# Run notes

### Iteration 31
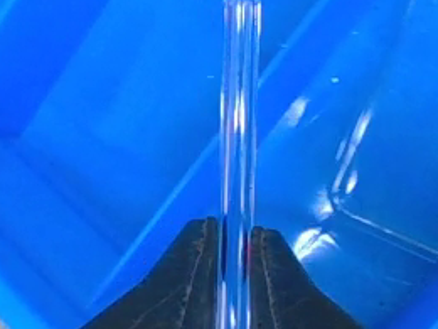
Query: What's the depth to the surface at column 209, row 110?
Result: 28.0 centimeters

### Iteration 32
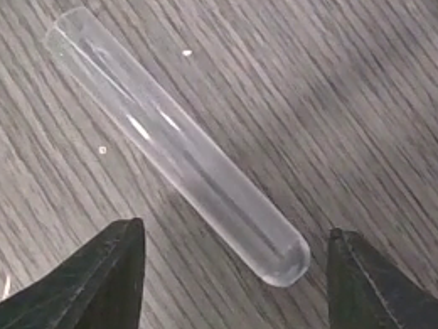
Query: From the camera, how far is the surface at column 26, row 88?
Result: 17.6 centimeters
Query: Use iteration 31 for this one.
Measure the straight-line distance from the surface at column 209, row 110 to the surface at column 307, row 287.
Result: 18.0 centimeters
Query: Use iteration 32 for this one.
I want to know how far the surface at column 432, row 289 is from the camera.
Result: 14.6 centimeters
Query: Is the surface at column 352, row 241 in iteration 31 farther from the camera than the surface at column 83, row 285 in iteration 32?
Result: yes
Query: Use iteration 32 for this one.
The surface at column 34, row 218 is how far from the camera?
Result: 17.6 centimeters
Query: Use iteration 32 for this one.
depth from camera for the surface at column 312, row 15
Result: 15.3 centimeters
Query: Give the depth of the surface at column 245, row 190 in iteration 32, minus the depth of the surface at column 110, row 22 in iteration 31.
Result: -13.1 centimeters
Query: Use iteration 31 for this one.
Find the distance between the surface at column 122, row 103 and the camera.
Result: 29.1 centimeters
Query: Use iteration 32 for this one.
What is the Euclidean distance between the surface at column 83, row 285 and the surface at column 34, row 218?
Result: 7.4 centimeters
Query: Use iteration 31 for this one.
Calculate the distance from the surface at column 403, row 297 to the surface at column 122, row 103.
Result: 13.1 centimeters
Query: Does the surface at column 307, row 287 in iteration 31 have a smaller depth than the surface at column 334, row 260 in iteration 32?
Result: yes
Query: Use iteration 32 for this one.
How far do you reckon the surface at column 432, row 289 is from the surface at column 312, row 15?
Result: 6.2 centimeters
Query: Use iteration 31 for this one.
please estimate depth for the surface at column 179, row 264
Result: 11.7 centimeters
